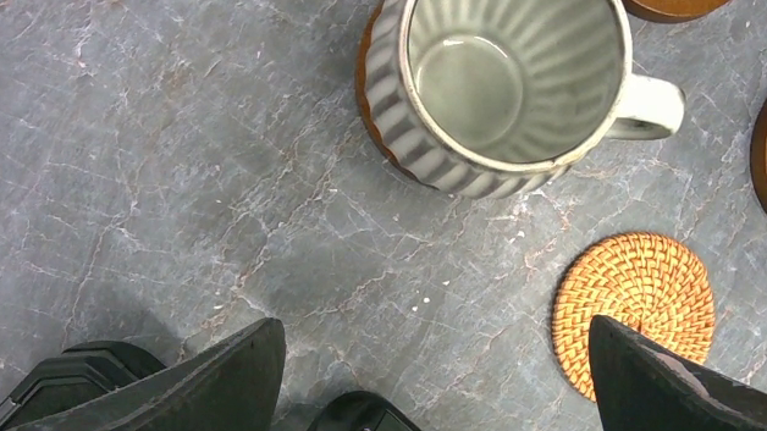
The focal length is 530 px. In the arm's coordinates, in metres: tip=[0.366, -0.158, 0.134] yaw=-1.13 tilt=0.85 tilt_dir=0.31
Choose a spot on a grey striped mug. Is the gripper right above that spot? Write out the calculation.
Grey striped mug: at (498, 84)
Spot straight below the gripper: (401, 289)
Error right in the image ≈ 0.047 m
Error up in the image ≈ 0.102 m
Image right, in the arm's axes = (cos(yaw), sin(yaw)) = (cos(-1.13), sin(-1.13)) = (0.427, -0.904)
Image up, in the arm's axes = (-sin(yaw), cos(yaw)) = (0.904, 0.427)
Move = error right × image right + error up × image up = 0.047 × (0.427, -0.904) + 0.102 × (0.904, 0.427) = (0.112, 0.001) m
New position = tip + move = (0.366, -0.158) + (0.112, 0.001) = (0.478, -0.157) m
Length of the move = √(0.112² + 0.001²) = 0.112 m
Lined up (within 0.02 m)? 0.112 ≥ 0.02, so no
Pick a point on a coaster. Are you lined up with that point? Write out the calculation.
Coaster: at (635, 280)
Spot straight below the gripper: (401, 289)
Error right in the image ≈ 0.127 m
Error up in the image ≈ 0.003 m
Image right, in the arm's axes = (cos(yaw), sin(yaw)) = (cos(-1.13), sin(-1.13)) = (0.427, -0.904)
Image up, in the arm's axes = (-sin(yaw), cos(yaw)) = (0.904, 0.427)
Move = error right × image right + error up × image up = 0.127 × (0.427, -0.904) + 0.003 × (0.904, 0.427) = (0.057, -0.114) m
New position = tip + move = (0.366, -0.158) + (0.057, -0.114) = (0.423, -0.272) m
Length of the move = √(0.057² + (-0.114)²) = 0.127 m
Lined up (within 0.02 m)? 0.127 ≥ 0.02, so no
